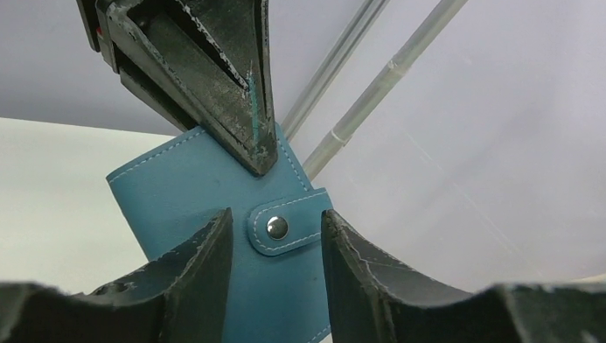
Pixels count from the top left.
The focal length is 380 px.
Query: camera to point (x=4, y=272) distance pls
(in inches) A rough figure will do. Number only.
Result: 15
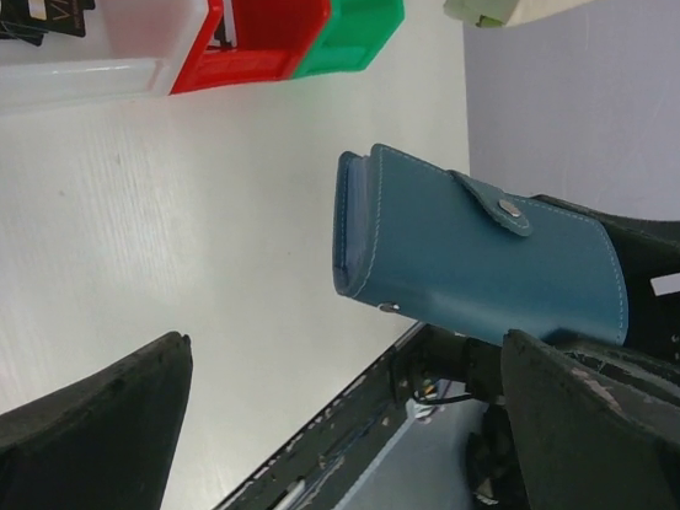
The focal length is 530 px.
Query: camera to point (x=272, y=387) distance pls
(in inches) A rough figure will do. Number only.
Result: 19
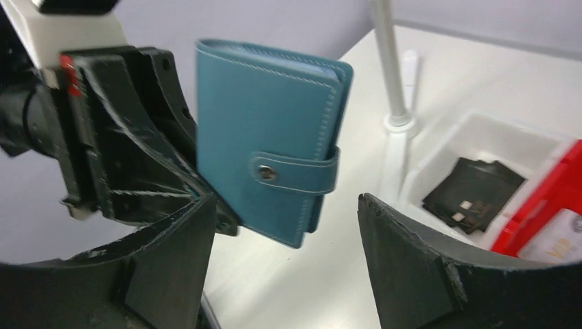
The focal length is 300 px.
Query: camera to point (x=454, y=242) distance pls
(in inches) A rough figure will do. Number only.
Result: 3
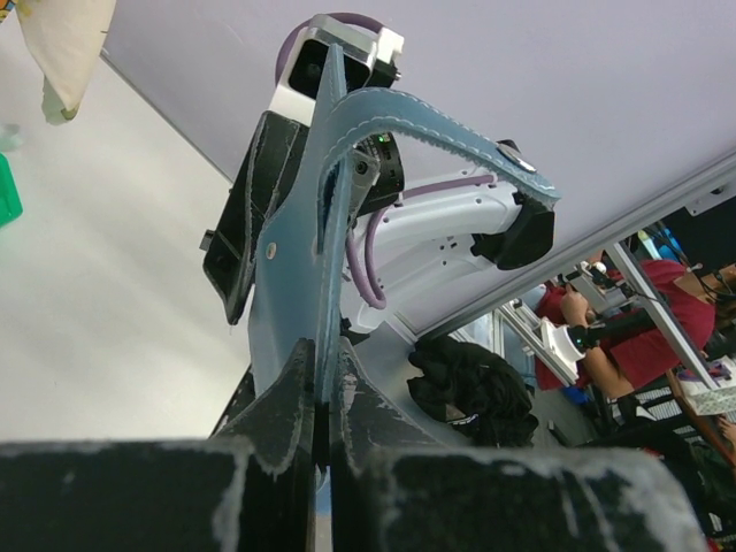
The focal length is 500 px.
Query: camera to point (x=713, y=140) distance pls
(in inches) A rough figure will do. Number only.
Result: 31
